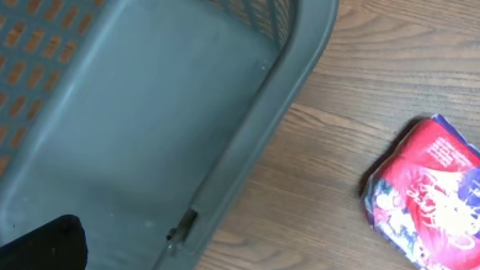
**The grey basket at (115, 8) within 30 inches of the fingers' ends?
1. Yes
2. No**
1.

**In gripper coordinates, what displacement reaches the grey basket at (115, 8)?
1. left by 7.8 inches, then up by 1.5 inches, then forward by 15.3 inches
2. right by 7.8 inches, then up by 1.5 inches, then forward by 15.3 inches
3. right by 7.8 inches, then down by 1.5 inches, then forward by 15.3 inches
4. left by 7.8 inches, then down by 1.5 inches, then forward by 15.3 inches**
4.

